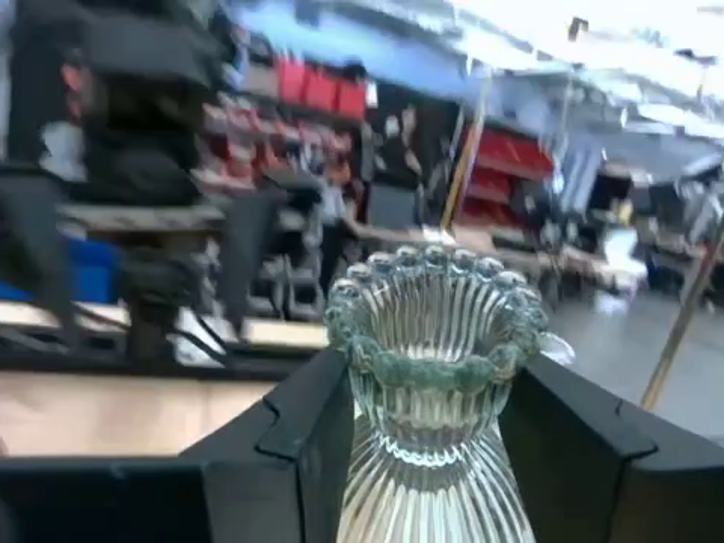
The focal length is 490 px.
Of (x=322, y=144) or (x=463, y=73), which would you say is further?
(x=463, y=73)

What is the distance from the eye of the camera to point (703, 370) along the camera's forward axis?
12.088 feet

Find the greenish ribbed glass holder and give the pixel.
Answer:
[433,395]

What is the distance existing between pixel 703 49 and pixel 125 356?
17.041 ft

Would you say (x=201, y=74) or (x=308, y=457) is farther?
(x=201, y=74)

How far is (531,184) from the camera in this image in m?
4.923

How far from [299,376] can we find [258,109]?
212.4 centimetres

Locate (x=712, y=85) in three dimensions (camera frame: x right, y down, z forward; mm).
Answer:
(3324, -1766, 4512)

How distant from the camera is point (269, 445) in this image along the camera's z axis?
0.061m

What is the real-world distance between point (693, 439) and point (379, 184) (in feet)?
7.090

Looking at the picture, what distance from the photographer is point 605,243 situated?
4861mm

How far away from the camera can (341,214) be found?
2257 mm

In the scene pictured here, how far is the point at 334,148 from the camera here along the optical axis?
2164mm

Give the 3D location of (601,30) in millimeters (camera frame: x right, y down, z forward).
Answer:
(2111, -2124, 4238)

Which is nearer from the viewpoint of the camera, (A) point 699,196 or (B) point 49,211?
(B) point 49,211

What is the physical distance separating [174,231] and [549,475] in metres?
0.221

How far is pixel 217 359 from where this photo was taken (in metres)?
0.578

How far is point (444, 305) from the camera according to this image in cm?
9.6
